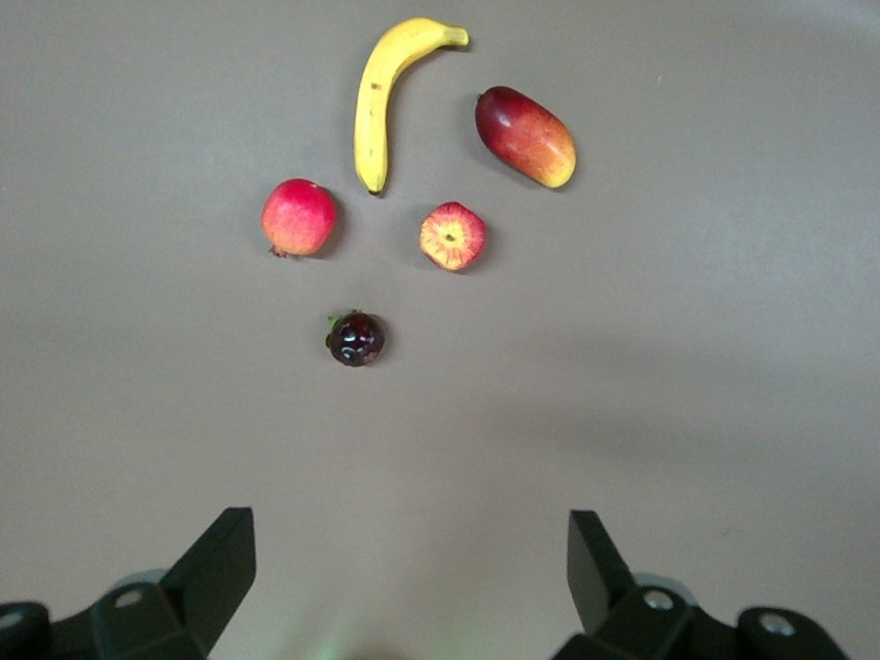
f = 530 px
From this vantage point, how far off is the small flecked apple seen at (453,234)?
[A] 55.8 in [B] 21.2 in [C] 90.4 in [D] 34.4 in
[B]

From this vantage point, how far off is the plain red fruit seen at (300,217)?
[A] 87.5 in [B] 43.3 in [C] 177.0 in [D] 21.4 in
[D]

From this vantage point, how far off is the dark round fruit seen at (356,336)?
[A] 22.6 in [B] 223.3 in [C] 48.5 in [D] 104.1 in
[A]

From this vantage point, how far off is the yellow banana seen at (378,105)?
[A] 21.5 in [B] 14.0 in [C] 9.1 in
[A]

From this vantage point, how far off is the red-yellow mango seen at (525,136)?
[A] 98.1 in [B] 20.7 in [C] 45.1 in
[B]

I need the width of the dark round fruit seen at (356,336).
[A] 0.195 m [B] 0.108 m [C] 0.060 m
[C]

